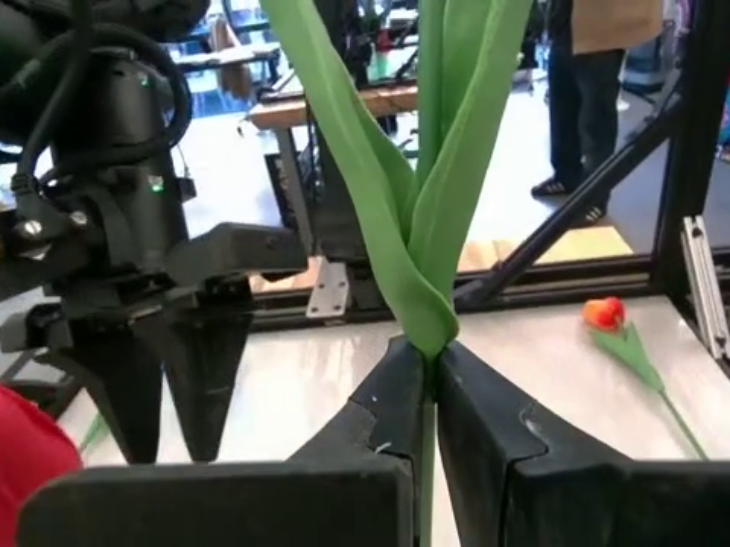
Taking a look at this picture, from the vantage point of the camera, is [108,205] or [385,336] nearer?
[108,205]

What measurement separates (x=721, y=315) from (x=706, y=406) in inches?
4.49

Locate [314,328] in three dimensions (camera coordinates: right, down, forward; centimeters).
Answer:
(-6.5, 7.2, 63.8)

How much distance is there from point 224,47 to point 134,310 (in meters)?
4.665

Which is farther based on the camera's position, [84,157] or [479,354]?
[479,354]

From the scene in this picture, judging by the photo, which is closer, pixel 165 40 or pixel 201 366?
pixel 201 366

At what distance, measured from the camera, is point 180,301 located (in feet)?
0.706

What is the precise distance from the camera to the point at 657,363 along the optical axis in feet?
1.597

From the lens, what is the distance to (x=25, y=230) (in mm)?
189

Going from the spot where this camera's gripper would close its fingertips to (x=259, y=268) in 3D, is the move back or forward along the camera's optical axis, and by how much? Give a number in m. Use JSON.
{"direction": "forward", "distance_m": 0.092}

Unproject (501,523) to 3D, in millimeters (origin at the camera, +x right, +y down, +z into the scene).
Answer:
(17, 32, 61)

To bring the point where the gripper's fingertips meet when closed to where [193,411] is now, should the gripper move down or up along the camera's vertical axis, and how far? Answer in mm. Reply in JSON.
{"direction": "down", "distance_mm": 42}

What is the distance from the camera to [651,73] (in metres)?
4.101

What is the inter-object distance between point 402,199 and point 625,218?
2.667 metres

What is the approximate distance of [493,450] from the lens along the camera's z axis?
6.2cm

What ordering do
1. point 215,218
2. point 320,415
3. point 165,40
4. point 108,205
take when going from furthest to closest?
point 215,218, point 320,415, point 165,40, point 108,205

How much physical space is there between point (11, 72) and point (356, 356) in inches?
17.23

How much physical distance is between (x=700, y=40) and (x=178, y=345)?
1.638ft

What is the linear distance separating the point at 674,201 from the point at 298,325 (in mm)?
462

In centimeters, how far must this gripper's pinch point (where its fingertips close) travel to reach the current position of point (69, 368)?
21.9

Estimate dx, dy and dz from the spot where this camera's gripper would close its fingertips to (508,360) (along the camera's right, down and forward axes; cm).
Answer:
(14.2, 7.5, 42.0)

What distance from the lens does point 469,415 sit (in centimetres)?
7.3

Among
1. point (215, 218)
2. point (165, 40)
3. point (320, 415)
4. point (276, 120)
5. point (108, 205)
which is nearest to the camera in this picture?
point (108, 205)

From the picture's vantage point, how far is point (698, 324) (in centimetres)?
51.4

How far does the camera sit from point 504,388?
0.079 m

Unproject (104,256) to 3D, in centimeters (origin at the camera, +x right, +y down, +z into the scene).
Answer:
(-11.6, -0.8, 22.2)

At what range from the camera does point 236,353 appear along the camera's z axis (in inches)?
9.54
